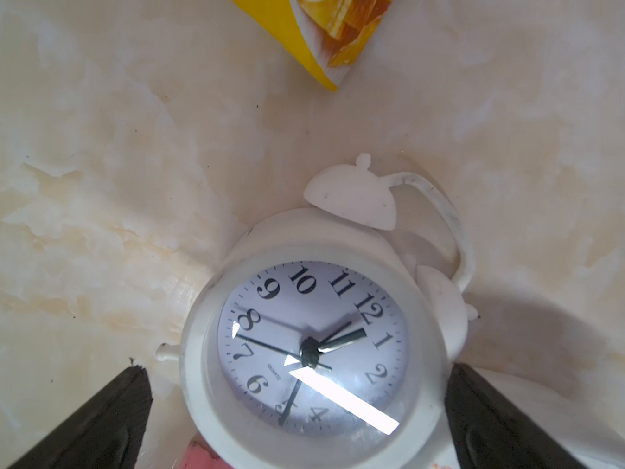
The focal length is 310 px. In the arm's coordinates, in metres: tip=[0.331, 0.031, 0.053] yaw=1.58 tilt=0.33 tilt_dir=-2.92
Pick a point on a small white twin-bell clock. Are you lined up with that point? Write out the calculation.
Small white twin-bell clock: at (313, 357)
Where the gripper would land: (294, 360)
Gap right in the image: about 0.006 m
Gap up in the image: about 0.002 m
Image right, in the arm's axes = (cos(yaw), sin(yaw)) = (cos(1.58), sin(1.58)) = (-0.009, 1.000)
Image up, in the arm's axes = (-sin(yaw), cos(yaw)) = (-1.000, -0.009)
Move = gap right * image right + gap up * image up = 0.006 * (-0.009, 1.000) + 0.002 * (-1.000, -0.009) = (-0.002, 0.006) m
Goal = tip + move = (0.331, 0.031) + (-0.002, 0.006) = (0.329, 0.037) m
Length of the move = sqrt((-0.002)^2 + 0.006^2) = 0.006 m
Lined up (within 0.02 m)? 0.006 < 0.02, so yes
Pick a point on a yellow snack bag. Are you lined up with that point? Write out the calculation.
Yellow snack bag: at (325, 5)
Where the gripper would land: (294, 360)
Gap right in the image: about 0.010 m
Gap up in the image: about 0.109 m
Image right, in the arm's axes = (cos(yaw), sin(yaw)) = (cos(1.58), sin(1.58)) = (-0.009, 1.000)
Image up, in the arm's axes = (-sin(yaw), cos(yaw)) = (-1.000, -0.009)
Move = gap right * image right + gap up * image up = 0.010 * (-0.009, 1.000) + 0.109 * (-1.000, -0.009) = (-0.109, 0.009) m
Goal = tip + move = (0.331, 0.031) + (-0.109, 0.009) = (0.222, 0.040) m
Length of the move = sqrt((-0.109)^2 + 0.009^2) = 0.109 m
Lined up (within 0.02 m)? 0.109 >= 0.02, so no
